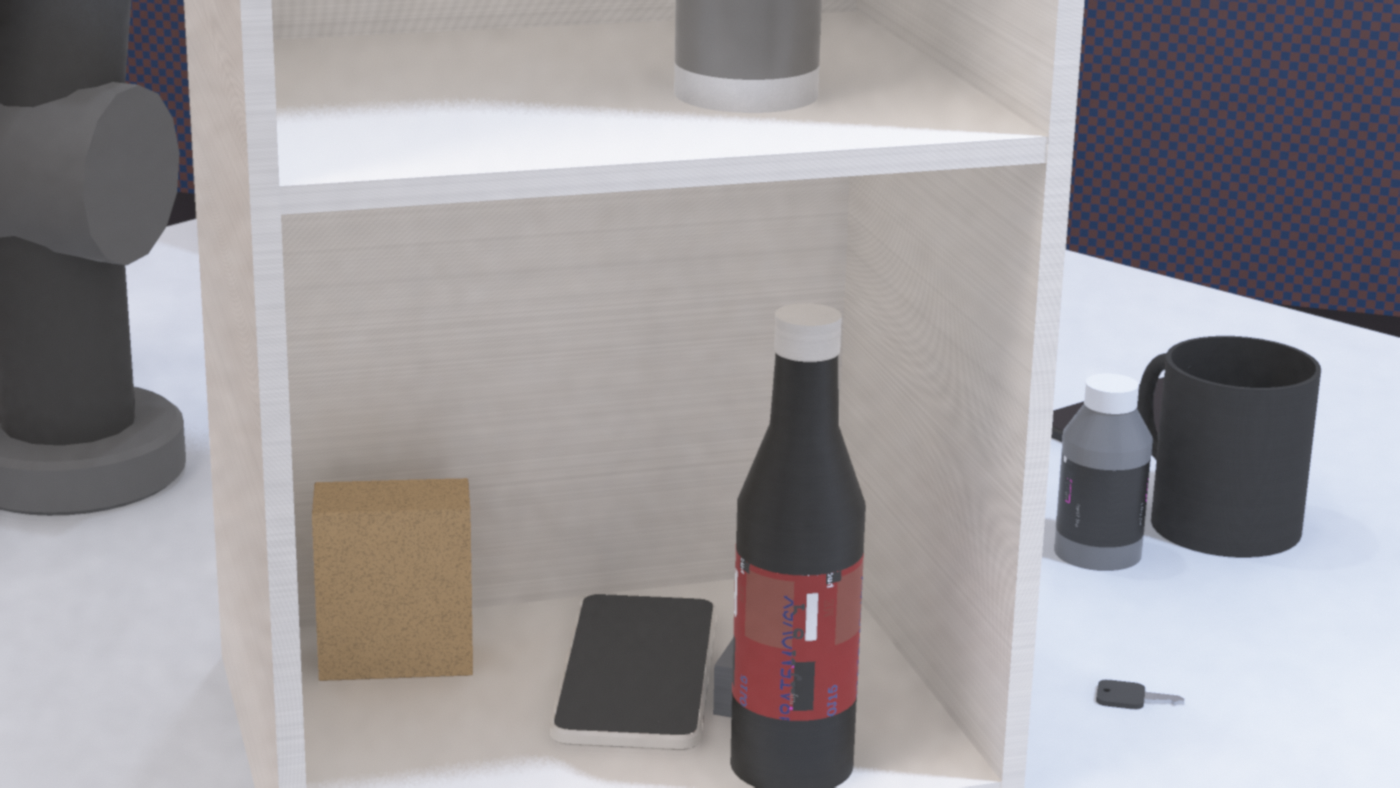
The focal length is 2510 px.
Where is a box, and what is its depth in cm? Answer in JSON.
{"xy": [393, 578], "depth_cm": 126.7}
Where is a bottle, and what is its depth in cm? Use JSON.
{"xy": [1104, 478], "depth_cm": 143.1}
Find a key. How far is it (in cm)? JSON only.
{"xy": [1130, 695], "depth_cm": 130.5}
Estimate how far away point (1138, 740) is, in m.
1.268
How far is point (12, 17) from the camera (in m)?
1.436
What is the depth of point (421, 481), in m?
1.289
